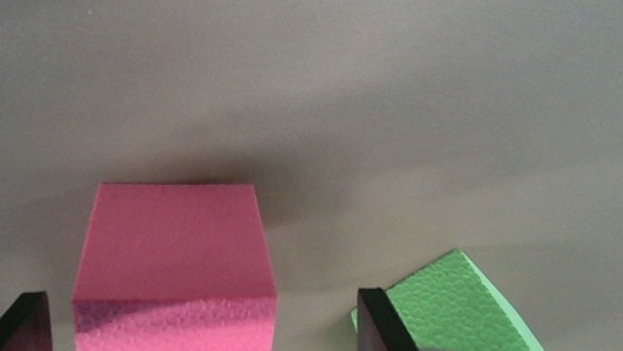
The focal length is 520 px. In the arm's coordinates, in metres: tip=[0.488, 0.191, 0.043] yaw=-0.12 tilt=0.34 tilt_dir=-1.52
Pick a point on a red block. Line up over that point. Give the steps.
Red block: pixel (173, 313)
Going straight down, the gripper lands at: (206, 296)
Offset right in the image ≈ -0.010 m
Offset up in the image ≈ 0.005 m (measured parallel to the ground, though from here the point appears below the landing spot)
Image right, in the arm's axes = (cos(yaw), sin(yaw)) = (cos(-0.12), sin(-0.12)) = (0.993, -0.120)
Image up, in the arm's axes = (-sin(yaw), cos(yaw)) = (0.120, 0.993)
Move = offset right · image right + offset up · image up = -0.010 · (0.993, -0.120) + 0.005 · (0.120, 0.993) = (-0.009, 0.006) m
Goal = tip + move = (0.488, 0.191) + (-0.009, 0.006) = (0.479, 0.197) m
Length of the move = √((-0.009)² + 0.006²) = 0.011 m
Lined up before the move (within 0.02 m)? 0.011 < 0.02, so yes
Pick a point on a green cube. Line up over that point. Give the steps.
Green cube: pixel (467, 313)
Going straight down, the gripper lands at: (206, 296)
Offset right in the image ≈ 0.102 m
Offset up in the image ≈ -0.038 m
Image right, in the arm's axes = (cos(yaw), sin(yaw)) = (cos(-0.12), sin(-0.12)) = (0.993, -0.120)
Image up, in the arm's axes = (-sin(yaw), cos(yaw)) = (0.120, 0.993)
Move = offset right · image right + offset up · image up = 0.102 · (0.993, -0.120) + (-0.038) · (0.120, 0.993) = (0.097, -0.050) m
Goal = tip + move = (0.488, 0.191) + (0.097, -0.050) = (0.585, 0.141) m
Length of the move = √(0.097² + (-0.050)²) = 0.109 m
Lined up before the move (within 0.02 m)? 0.109 ≥ 0.02, so no
